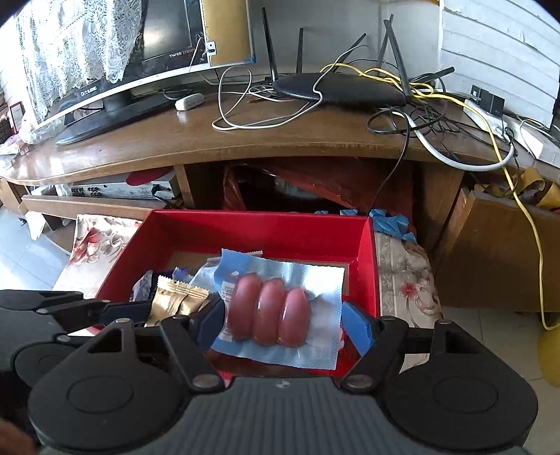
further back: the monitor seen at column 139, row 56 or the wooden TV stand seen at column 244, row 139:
monitor
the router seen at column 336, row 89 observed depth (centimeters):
35.4
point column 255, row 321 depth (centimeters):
13.2
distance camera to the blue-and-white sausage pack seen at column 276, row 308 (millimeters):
135
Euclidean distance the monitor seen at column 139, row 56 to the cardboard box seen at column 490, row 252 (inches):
28.9
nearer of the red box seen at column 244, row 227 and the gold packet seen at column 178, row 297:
gold packet
